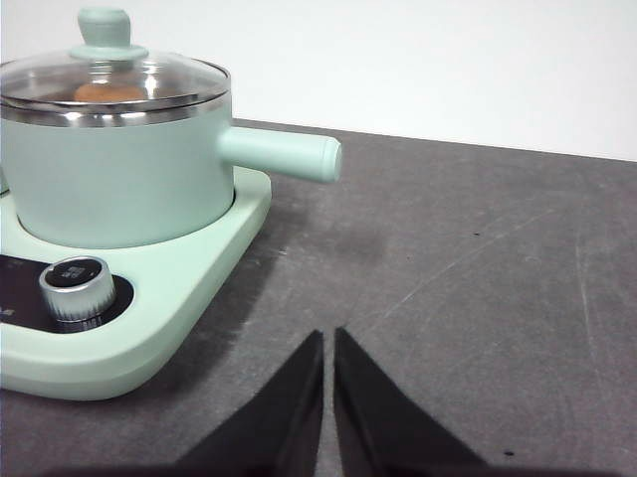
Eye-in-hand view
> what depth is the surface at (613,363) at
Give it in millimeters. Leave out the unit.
307
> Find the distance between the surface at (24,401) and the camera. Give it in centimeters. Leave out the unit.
25
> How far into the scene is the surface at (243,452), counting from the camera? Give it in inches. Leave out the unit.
3
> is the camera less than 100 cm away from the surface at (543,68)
yes
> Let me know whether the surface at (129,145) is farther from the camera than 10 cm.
yes
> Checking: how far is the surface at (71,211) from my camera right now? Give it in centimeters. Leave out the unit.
27
